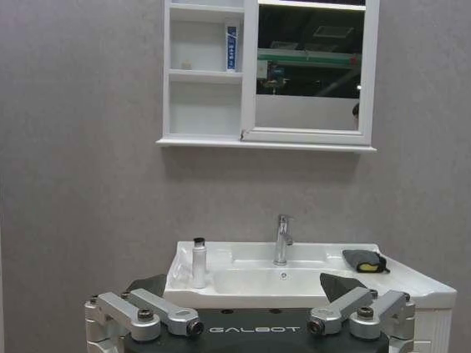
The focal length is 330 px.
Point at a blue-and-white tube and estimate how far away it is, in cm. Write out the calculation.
Position in the image: (231, 47)
Opposite edges: (232, 20), (232, 71)
Apparent size = 71 - 20 = 51 px
Real size ~ 17.5 cm
Distance from the camera = focal length * real size / apparent size = 330 * 17.5 / 51 = 113.2 cm
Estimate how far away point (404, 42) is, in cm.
126.4
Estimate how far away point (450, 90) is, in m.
1.296
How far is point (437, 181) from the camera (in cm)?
133.3
